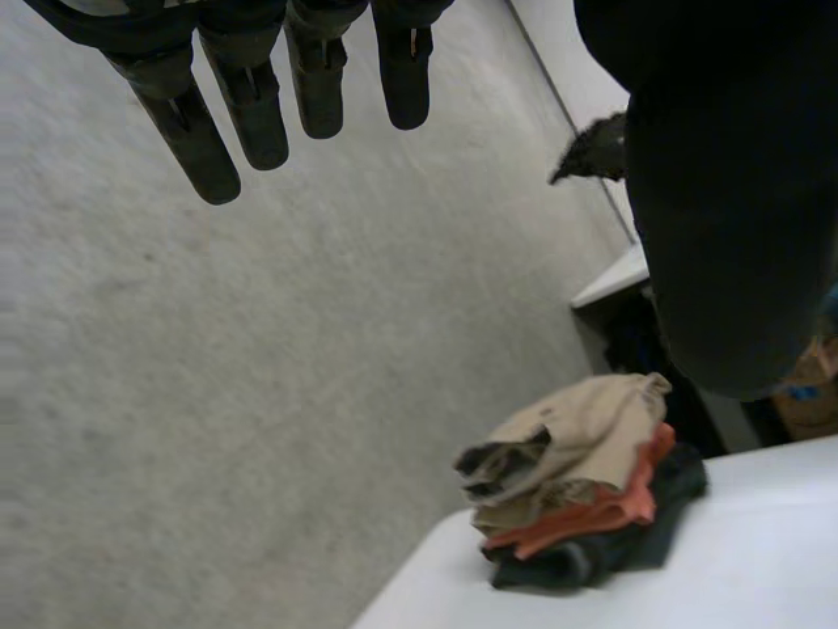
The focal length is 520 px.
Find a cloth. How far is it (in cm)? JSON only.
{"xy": [580, 433], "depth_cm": 53.0}
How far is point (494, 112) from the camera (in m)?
1.879
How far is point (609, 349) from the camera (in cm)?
177.7
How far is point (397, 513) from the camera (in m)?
0.866
